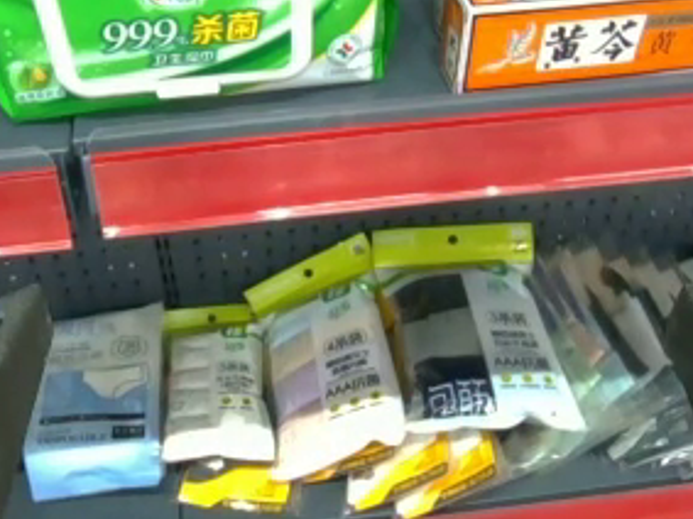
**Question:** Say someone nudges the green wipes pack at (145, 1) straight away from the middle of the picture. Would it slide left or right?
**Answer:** left

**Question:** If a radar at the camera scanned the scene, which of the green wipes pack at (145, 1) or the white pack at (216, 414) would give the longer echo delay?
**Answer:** the white pack

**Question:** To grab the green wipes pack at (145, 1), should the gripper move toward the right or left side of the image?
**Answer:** left

